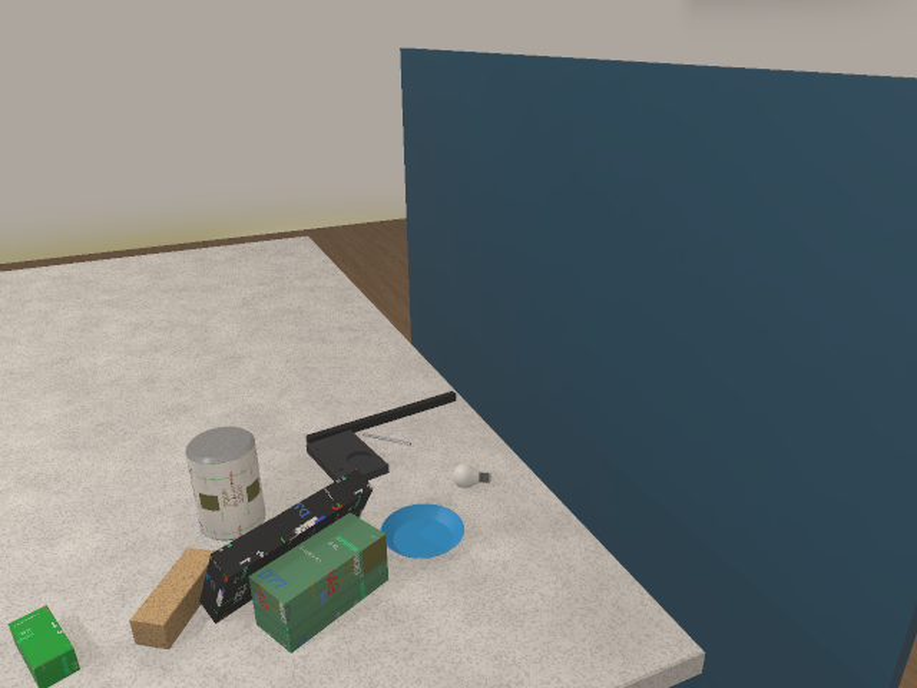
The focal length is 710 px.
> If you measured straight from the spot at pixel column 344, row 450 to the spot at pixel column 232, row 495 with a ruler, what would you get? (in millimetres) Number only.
197
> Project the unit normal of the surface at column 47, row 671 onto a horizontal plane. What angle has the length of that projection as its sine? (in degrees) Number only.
89
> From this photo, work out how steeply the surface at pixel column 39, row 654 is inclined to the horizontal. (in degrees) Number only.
0
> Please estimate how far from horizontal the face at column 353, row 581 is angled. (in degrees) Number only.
90
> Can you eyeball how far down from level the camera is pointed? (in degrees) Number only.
24
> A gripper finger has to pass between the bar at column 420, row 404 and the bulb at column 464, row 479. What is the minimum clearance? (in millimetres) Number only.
179
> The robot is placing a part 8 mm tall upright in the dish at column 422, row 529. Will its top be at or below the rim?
Yes.
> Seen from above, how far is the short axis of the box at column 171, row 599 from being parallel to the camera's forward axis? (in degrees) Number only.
79
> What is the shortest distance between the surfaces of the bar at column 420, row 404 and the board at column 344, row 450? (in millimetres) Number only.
8
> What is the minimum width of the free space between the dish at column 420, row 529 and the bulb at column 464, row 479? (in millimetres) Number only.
52
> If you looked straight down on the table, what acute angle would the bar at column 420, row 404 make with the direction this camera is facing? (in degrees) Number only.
58
